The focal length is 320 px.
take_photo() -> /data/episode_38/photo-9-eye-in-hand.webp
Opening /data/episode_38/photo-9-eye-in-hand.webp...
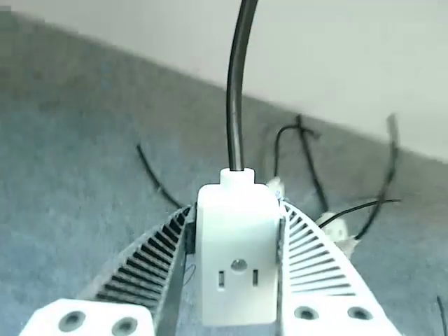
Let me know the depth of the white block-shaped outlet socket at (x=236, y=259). 0.114 meters
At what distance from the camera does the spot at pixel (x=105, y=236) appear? 0.309 meters
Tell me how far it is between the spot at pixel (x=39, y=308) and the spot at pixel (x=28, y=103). 0.216 meters
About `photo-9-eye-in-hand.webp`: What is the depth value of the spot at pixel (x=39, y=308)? 0.276 meters
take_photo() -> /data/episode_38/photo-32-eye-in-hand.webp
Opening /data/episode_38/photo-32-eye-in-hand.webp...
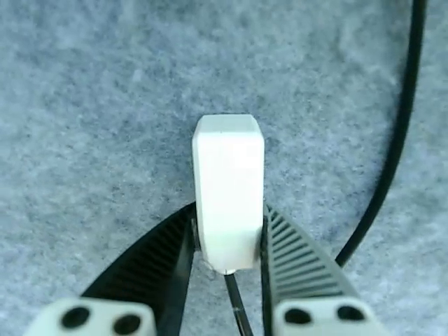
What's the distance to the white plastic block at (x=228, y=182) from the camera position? 0.101 meters
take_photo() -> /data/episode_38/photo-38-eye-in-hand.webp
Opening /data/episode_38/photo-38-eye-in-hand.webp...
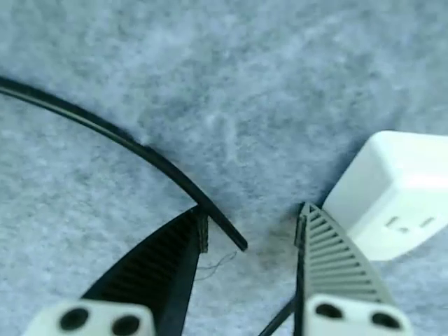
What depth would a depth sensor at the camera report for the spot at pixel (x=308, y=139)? 0.108 meters
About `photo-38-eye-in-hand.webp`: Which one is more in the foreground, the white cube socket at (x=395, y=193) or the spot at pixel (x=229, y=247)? the white cube socket at (x=395, y=193)
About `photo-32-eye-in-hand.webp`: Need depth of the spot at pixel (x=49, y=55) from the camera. 0.108 meters
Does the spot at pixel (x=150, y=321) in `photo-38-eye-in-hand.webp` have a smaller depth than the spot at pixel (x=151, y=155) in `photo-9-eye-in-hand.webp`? yes
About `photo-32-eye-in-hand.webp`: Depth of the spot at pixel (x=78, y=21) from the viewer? 0.103 meters
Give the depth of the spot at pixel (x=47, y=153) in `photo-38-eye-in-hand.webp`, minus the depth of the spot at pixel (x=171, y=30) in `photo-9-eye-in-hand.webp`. -0.265 meters
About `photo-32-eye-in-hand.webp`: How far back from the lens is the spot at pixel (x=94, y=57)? 0.108 meters
